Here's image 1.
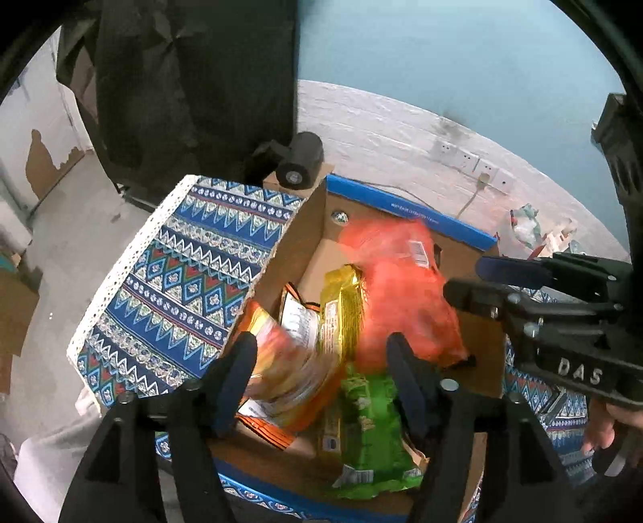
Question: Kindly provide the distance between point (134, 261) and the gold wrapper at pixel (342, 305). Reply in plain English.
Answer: The distance of point (134, 261) from the gold wrapper at pixel (342, 305) is about 12.9in.

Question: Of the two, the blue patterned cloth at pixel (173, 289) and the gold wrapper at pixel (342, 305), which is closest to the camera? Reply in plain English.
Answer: Out of the blue patterned cloth at pixel (173, 289) and the gold wrapper at pixel (342, 305), closest to the camera is the gold wrapper.

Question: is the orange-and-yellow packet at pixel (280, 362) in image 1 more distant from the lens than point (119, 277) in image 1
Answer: No.

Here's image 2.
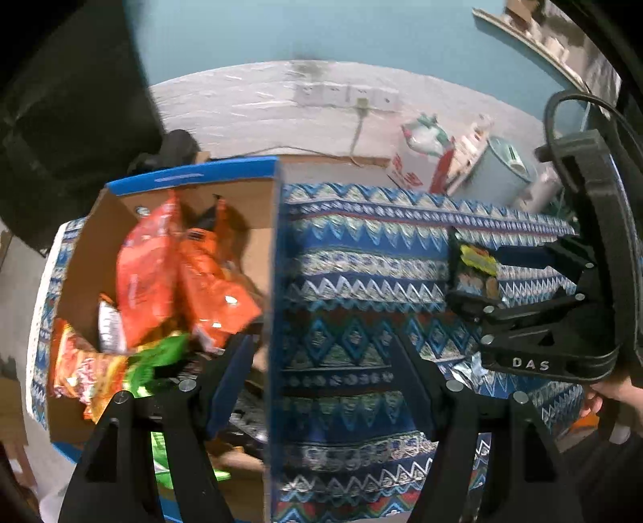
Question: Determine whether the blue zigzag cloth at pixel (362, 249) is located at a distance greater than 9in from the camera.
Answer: Yes.

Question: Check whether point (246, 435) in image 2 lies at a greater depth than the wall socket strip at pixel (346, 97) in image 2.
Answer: No.

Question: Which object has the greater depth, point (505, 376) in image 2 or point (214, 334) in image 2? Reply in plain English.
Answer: Between point (505, 376) in image 2 and point (214, 334) in image 2, the object deeper in the scene is point (505, 376) in image 2.

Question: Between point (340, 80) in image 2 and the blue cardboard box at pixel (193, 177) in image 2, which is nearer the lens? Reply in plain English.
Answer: Of the blue cardboard box at pixel (193, 177) in image 2 and point (340, 80) in image 2, the one in front from the camera's view is the blue cardboard box at pixel (193, 177) in image 2.

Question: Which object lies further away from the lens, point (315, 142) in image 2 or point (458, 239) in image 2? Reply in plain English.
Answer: Measured from the camera, the farther of point (315, 142) in image 2 and point (458, 239) in image 2 is point (315, 142) in image 2.

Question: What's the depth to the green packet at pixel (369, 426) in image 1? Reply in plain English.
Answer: The green packet at pixel (369, 426) in image 1 lies at roughly 6.0in from the camera.

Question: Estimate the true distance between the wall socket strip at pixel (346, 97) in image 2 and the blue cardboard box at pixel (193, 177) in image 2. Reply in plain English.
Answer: The actual distance between the wall socket strip at pixel (346, 97) in image 2 and the blue cardboard box at pixel (193, 177) in image 2 is close to 26.7in.

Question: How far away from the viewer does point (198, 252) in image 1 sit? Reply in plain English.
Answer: From where the picture was taken, point (198, 252) in image 1 is about 13.5in away.

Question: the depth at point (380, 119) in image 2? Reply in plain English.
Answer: The camera sees point (380, 119) in image 2 at a depth of 28.8in.

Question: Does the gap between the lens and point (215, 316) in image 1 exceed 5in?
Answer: Yes.

